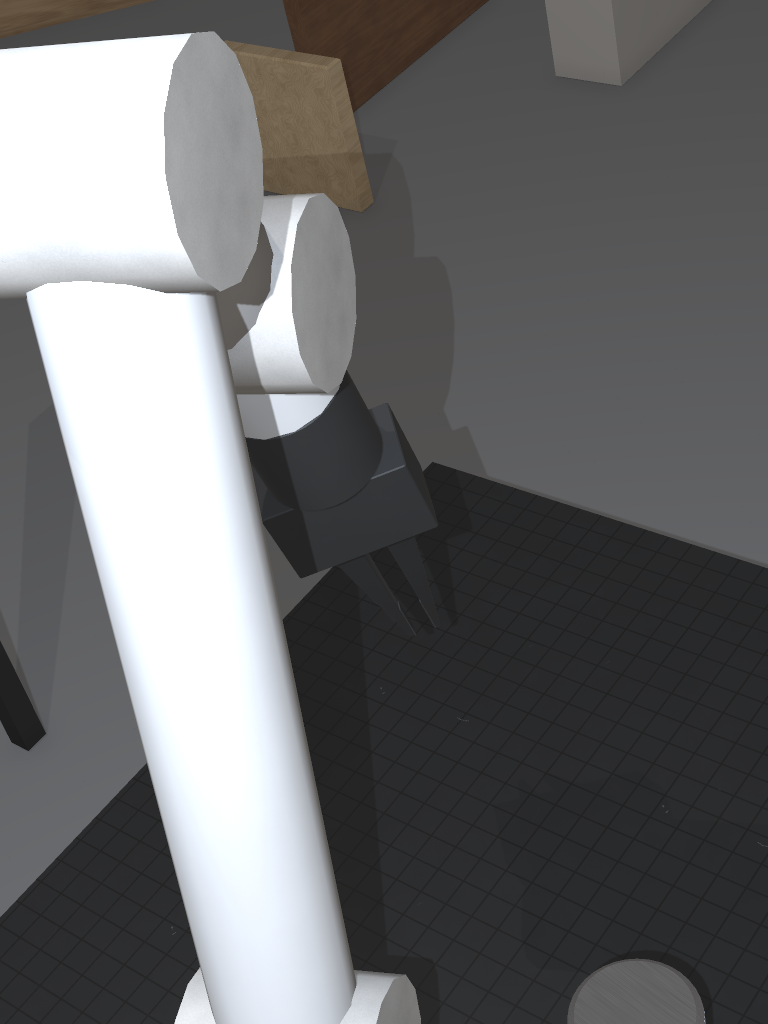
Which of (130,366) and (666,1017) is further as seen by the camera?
(666,1017)

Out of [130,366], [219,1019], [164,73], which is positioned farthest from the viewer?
[219,1019]

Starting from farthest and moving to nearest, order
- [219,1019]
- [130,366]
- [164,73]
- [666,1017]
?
1. [666,1017]
2. [219,1019]
3. [130,366]
4. [164,73]

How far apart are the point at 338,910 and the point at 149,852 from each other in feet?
1.363

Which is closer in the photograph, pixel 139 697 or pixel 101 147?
pixel 101 147

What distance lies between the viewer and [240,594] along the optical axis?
721 millimetres

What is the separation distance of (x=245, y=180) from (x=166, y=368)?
0.264ft

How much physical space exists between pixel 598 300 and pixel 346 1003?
6.744ft

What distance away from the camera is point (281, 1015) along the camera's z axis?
2.696 ft

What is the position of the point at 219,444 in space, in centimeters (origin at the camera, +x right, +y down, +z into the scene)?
(-6.7, -2.7, 69.3)

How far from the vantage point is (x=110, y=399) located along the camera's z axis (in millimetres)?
666

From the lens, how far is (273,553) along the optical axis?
2.473 meters

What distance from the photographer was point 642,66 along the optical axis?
3.338 meters

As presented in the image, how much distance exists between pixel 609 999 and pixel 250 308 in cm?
43.2

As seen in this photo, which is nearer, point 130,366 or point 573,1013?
point 130,366

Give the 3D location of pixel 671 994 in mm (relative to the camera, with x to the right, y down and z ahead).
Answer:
(156, 262, 929)

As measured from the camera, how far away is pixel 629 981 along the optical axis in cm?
94.0

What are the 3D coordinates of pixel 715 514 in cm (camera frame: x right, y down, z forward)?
(45.5, 0.3, 235.0)

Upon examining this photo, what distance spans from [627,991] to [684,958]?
0.146 metres

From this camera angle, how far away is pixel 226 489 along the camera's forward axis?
701 mm

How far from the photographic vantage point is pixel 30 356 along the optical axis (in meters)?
2.995

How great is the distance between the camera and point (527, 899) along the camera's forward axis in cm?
112.7

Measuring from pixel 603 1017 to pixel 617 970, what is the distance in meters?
0.030
